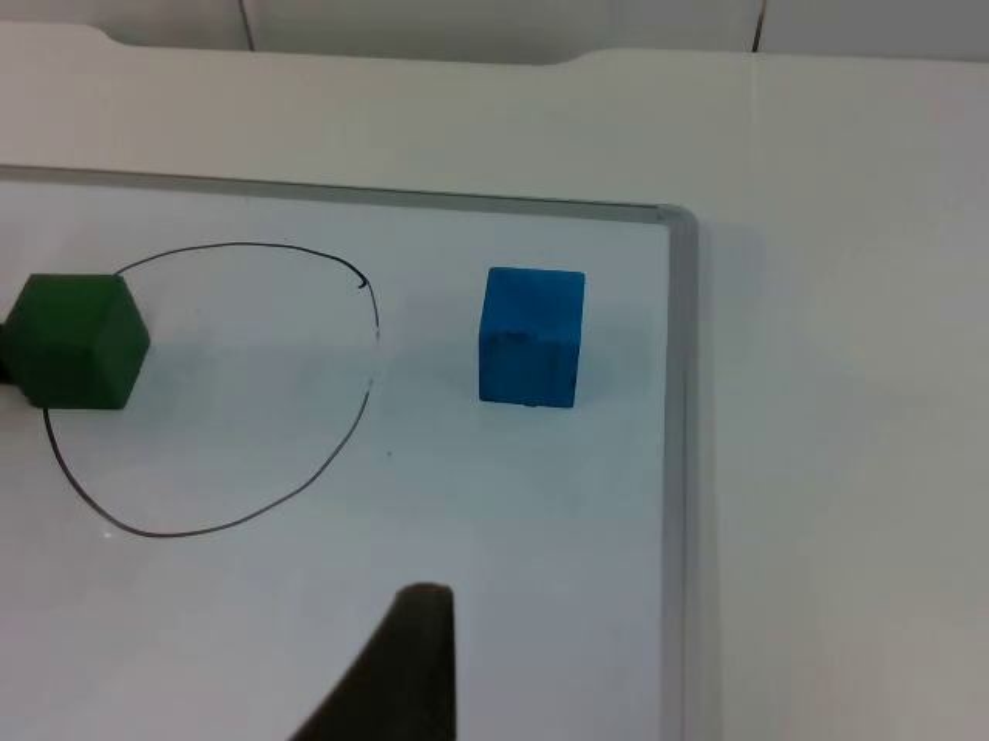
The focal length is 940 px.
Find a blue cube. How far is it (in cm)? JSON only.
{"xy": [533, 338], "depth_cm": 44.4}
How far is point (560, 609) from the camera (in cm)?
40.6
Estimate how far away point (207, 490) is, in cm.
45.2
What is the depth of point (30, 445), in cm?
47.4
